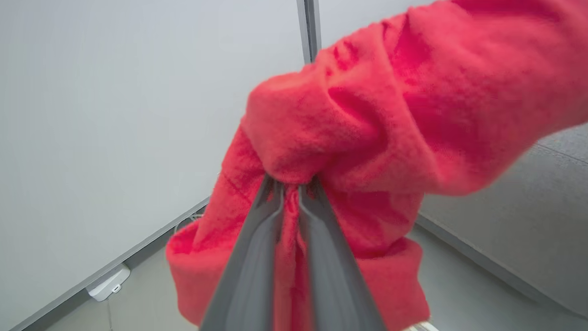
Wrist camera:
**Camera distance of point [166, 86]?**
49.9 cm, roughly.

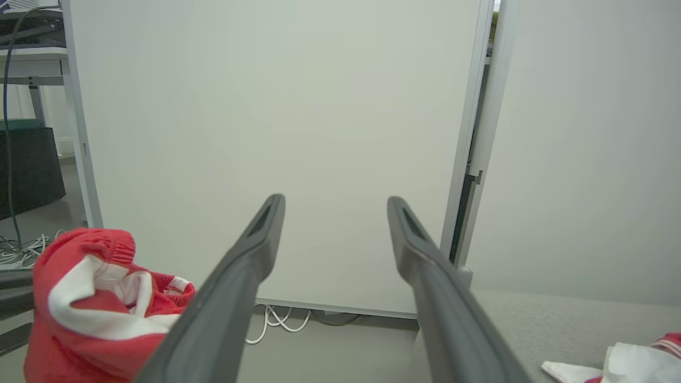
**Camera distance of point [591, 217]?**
61.0 cm, roughly.

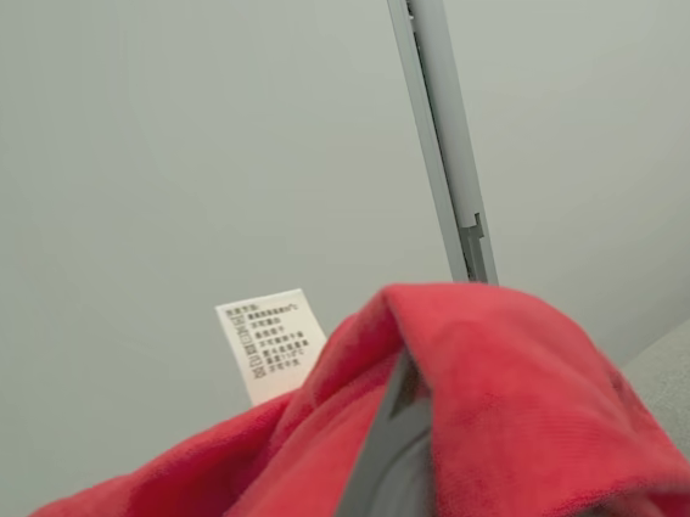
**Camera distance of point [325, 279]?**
68.6 cm, roughly.

